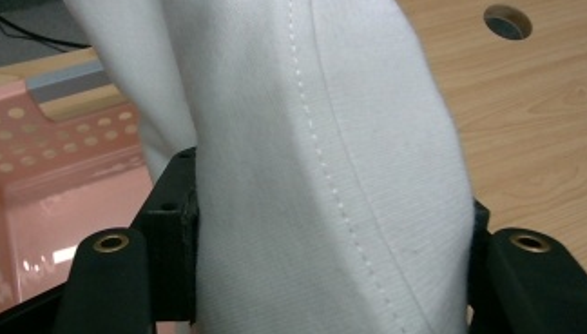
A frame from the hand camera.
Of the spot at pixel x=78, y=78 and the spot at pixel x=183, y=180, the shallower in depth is the spot at pixel x=183, y=180.
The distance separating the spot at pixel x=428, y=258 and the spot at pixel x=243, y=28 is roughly 0.054 metres.
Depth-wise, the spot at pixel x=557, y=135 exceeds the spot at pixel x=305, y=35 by 0.285 metres.
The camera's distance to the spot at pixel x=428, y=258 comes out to 0.070 metres.
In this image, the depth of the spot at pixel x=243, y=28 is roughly 0.075 metres.
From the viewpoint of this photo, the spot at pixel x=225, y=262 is 0.074 metres away.
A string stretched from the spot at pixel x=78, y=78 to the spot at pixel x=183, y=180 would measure 0.191 metres.
